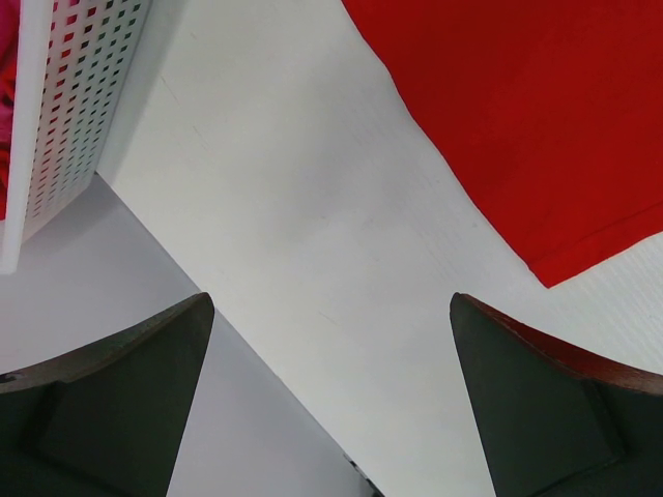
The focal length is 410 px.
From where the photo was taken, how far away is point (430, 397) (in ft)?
1.059

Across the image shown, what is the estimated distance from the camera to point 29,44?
0.173m

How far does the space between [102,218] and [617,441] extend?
1.587ft

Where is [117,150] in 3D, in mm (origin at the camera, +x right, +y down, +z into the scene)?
(-186, -90, 347)

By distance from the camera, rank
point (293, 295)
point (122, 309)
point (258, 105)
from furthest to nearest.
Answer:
1. point (122, 309)
2. point (293, 295)
3. point (258, 105)

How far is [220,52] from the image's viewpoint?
25.1 cm

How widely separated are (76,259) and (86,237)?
27mm

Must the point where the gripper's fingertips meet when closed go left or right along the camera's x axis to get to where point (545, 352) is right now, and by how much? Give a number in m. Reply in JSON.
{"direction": "right", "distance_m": 0.049}

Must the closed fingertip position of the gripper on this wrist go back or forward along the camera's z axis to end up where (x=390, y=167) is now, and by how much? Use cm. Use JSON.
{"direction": "forward", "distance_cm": 8.9}

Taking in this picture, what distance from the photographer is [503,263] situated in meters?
0.235

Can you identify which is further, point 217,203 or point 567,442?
point 217,203

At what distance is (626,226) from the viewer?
7.63 inches

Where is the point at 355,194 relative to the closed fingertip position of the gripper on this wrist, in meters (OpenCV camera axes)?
(0.016, -0.056, 0.109)

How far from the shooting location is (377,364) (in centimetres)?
33.3

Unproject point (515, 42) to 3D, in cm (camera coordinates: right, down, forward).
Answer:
(8.1, -9.4, 17.9)

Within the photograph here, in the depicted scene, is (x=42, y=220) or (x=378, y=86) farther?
(x=42, y=220)

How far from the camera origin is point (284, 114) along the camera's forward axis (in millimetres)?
253

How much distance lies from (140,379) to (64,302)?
1.180 ft

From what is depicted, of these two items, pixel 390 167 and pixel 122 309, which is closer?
pixel 390 167

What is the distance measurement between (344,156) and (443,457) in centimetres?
27.4

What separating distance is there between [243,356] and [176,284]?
0.114m

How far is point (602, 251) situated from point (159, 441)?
0.700 ft

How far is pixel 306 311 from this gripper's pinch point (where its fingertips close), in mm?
195

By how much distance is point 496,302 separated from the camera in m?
0.250

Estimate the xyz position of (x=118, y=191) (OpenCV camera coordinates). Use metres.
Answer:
(-0.202, -0.060, 0.378)

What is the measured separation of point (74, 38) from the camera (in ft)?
0.672

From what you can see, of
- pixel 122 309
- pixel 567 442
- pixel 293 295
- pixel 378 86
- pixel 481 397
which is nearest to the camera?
pixel 567 442
